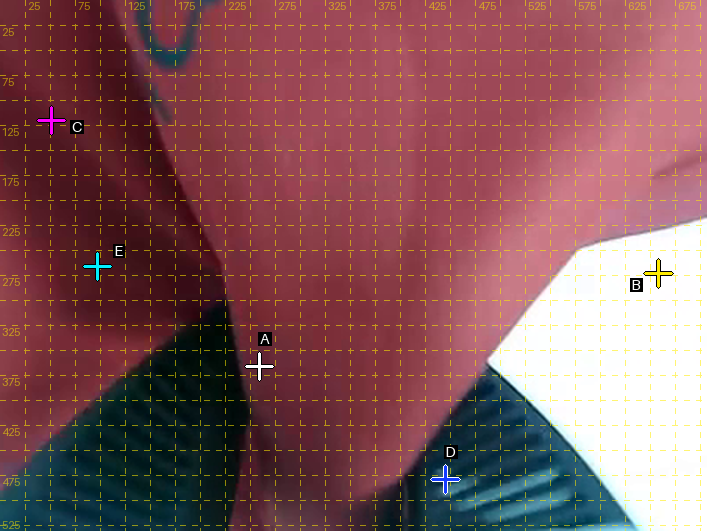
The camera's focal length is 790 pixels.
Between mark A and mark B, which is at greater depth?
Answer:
mark B
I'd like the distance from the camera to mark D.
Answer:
approx. 95 millimeters
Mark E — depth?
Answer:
approx. 145 millimeters
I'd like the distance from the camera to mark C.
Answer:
approx. 139 millimeters
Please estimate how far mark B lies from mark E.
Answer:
approx. 125 millimeters
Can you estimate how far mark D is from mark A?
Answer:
approx. 37 millimeters
